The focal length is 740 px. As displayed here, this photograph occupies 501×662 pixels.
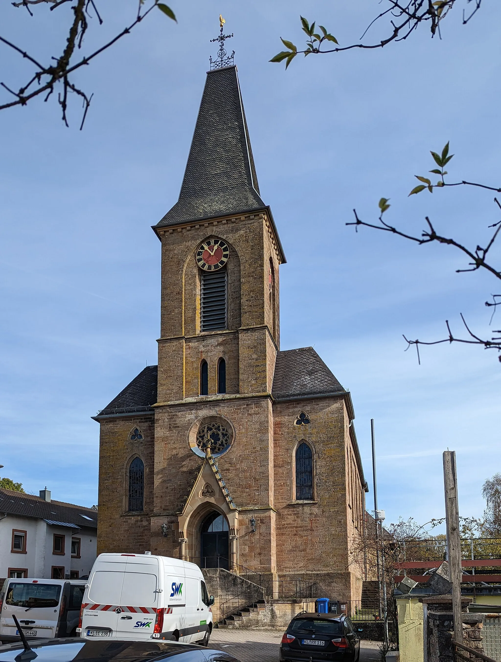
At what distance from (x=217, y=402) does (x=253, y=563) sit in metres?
6.69

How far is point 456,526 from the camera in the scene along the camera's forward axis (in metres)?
11.3

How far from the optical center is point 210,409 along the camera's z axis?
3103cm

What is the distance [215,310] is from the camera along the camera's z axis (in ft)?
108

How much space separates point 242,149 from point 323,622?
1034 inches

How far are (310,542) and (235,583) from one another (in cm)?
384

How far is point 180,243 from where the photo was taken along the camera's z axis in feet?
112

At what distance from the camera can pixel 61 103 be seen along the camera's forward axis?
2906mm

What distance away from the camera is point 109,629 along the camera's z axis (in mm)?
14047

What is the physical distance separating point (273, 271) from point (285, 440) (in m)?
9.04

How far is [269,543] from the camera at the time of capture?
28.2 metres

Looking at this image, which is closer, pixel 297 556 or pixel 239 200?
pixel 297 556

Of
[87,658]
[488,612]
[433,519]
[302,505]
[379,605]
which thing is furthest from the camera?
[302,505]

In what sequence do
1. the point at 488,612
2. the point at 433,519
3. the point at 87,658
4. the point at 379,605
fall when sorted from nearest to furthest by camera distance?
the point at 87,658 < the point at 488,612 < the point at 433,519 < the point at 379,605

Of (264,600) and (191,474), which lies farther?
(191,474)

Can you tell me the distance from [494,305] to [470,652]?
4.80 m

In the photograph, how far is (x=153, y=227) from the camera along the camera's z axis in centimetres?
3475

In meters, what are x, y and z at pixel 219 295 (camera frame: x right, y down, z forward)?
(-1.39, -1.60, 33.16)

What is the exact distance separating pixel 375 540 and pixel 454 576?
11.1 m

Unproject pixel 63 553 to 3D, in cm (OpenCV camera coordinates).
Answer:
(-1025, 1221, 4028)

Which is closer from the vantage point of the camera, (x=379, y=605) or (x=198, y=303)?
(x=379, y=605)

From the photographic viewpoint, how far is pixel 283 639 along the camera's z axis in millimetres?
15258

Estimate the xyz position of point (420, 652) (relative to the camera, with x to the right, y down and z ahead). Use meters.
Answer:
(2.81, 5.33, 12.17)
